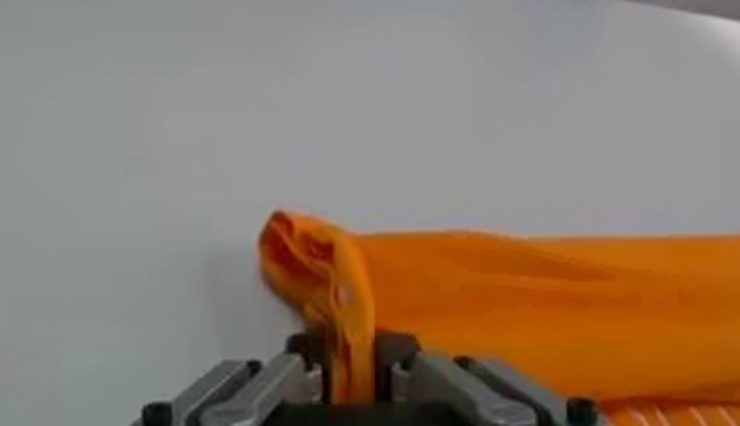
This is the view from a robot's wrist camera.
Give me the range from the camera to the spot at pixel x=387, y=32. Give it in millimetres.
Roughly 477 mm from the viewpoint.
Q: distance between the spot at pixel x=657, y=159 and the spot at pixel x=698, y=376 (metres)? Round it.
Straight line: 0.17 m.
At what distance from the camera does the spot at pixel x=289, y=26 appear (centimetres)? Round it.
The depth is 45 cm.
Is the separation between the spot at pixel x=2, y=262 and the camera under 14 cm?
No.
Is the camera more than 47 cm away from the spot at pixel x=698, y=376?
No.
